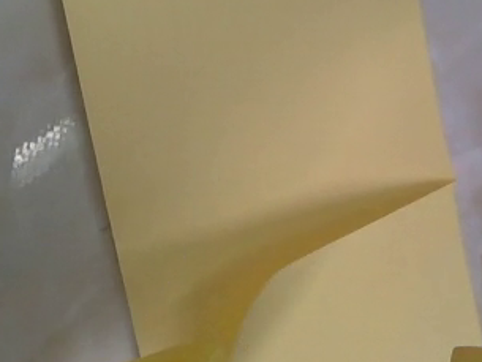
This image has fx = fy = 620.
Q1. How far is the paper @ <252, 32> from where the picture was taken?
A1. 14.6 cm

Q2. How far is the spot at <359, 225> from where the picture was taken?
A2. 15.8 cm

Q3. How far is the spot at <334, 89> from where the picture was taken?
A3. 15.5 cm

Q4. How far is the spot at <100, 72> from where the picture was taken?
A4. 13.2 cm

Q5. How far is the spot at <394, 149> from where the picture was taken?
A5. 16.3 cm

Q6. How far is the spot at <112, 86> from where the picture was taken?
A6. 13.3 cm

